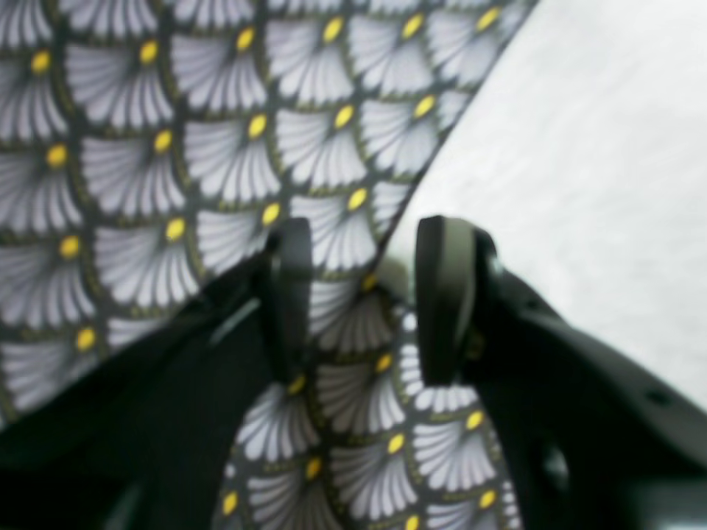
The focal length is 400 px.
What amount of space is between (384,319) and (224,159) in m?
0.071

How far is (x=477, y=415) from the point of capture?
135 millimetres

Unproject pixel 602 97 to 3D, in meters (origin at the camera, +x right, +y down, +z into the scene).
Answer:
(0.093, -0.063, 0.146)

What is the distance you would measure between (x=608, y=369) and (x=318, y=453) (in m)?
0.093

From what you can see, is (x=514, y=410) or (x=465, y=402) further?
(x=465, y=402)

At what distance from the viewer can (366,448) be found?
12.8 cm

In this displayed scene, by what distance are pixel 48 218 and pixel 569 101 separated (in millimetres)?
175

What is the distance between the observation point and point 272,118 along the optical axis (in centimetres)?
12.7

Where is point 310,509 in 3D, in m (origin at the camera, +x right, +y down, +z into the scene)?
(-0.013, 0.076, 0.124)

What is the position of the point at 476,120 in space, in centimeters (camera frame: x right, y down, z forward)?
(4.3, -5.0, 13.8)

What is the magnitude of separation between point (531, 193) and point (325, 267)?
0.253 ft

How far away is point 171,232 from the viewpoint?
121 mm

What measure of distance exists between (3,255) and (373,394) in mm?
115

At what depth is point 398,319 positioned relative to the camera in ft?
0.432

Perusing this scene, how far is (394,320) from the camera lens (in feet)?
0.431

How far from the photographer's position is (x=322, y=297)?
128 mm

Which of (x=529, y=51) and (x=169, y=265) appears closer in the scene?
(x=169, y=265)

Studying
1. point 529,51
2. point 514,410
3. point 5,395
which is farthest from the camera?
point 529,51

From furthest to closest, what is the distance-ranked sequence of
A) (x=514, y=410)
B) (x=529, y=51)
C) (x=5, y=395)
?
1. (x=529, y=51)
2. (x=5, y=395)
3. (x=514, y=410)

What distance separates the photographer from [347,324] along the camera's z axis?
0.423 feet

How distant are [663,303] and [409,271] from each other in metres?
0.100

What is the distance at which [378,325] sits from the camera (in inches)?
5.14
